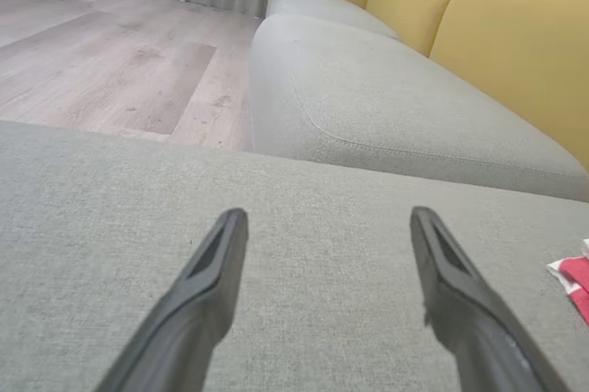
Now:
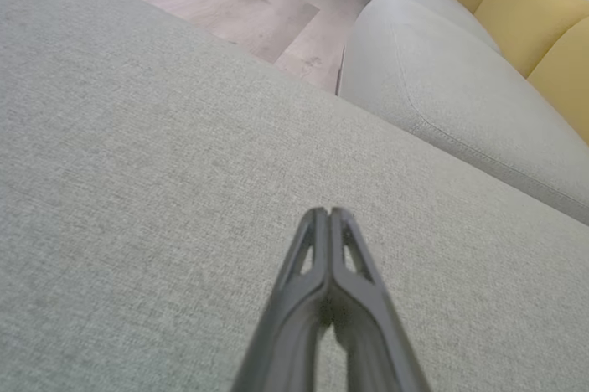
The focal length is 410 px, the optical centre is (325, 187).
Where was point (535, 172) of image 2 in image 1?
[453, 150]
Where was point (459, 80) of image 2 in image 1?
[355, 83]
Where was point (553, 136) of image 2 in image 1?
[462, 106]
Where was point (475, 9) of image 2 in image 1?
[365, 3]
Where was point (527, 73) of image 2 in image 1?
[427, 51]
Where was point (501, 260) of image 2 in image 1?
[414, 285]
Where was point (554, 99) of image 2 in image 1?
[459, 66]
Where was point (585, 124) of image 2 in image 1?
[493, 81]
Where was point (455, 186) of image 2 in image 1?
[354, 212]
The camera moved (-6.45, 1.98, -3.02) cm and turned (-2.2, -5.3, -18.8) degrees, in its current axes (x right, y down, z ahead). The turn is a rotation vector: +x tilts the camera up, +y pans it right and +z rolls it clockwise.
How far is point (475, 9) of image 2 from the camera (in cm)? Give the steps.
Same point in image 1: (365, 3)
Lens distortion: small
Corrected for the turn = (365, 3) rotated by (2.2, 5.3, 18.8) degrees = (467, 10)
Parallax in x = 467 - 475 = -8 px, too small to triangulate
Depth ≈ 259.0 cm
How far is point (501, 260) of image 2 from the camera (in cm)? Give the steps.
Same point in image 1: (414, 285)
Lens distortion: small
Corrected for the turn = (414, 285) rotated by (2.2, 5.3, 18.8) degrees = (418, 300)
Parallax in x = 418 - 501 = -83 px
Pixels from centre = 418 - 325 = 93 px
Depth = (focal length × move right - pixels from centre × move ahead) / parallax = (410 × (-6.45) - 93 × (-3.02)) / (-83) = (-2644.5 - (-280.86)) / (-83) = -2363.64 / (-83) = 28.5 cm
